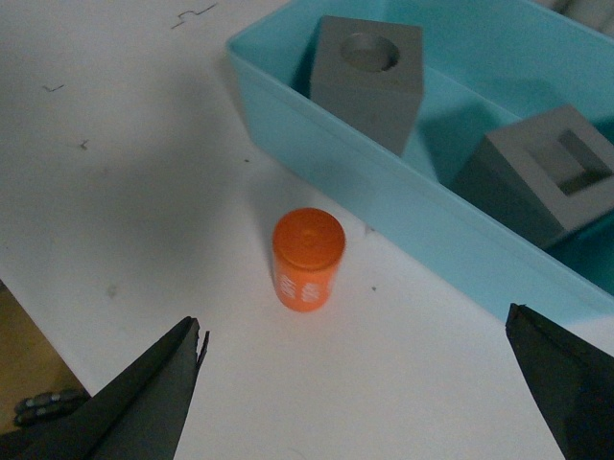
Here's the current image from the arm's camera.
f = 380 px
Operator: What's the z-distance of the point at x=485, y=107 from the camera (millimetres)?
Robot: 417 mm.
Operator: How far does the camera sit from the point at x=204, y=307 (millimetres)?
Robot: 294 mm.
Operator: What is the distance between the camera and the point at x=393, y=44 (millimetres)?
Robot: 329 mm.
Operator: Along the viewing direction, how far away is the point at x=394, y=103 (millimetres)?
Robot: 310 mm.
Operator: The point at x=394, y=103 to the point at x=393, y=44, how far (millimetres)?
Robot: 62 mm.
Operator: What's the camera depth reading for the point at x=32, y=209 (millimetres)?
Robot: 323 mm.
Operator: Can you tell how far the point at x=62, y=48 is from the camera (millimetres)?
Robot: 422 mm.
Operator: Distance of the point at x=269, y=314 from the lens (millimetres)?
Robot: 295 mm.
